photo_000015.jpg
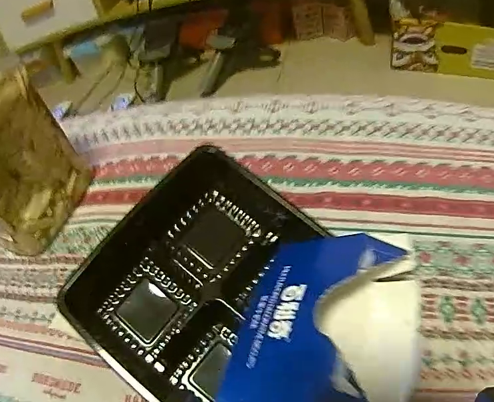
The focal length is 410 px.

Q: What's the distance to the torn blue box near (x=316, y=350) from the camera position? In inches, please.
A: 5.3 inches
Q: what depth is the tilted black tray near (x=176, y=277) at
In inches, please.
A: 7.9 inches
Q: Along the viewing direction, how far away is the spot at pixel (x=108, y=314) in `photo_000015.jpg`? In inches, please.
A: 7.5 inches
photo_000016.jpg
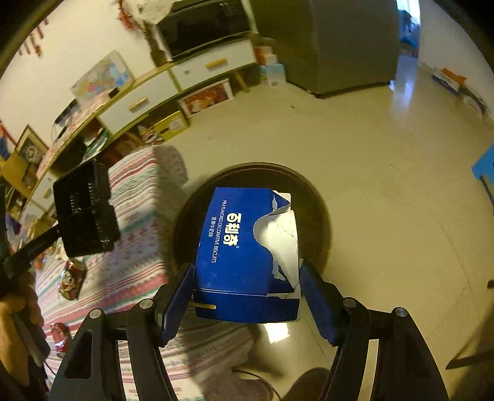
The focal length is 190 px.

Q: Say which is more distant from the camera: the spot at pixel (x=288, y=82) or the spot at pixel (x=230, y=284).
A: The spot at pixel (x=288, y=82)
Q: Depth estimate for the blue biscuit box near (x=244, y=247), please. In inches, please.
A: 4.8 inches
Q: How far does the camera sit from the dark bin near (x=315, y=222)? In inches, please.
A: 11.0 inches
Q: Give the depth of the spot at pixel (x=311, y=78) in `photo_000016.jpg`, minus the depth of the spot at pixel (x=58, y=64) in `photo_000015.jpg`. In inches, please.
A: -12.8 inches
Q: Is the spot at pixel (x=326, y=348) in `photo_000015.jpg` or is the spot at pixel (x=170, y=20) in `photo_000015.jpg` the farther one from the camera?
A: The spot at pixel (x=170, y=20) in `photo_000015.jpg`
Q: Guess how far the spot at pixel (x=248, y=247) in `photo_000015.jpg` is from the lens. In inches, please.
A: 8.0 inches
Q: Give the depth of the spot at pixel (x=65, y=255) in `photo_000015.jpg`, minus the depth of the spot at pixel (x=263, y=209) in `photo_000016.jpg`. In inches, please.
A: 4.9 inches
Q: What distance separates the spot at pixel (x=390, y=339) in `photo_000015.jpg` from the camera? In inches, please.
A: 5.2 inches
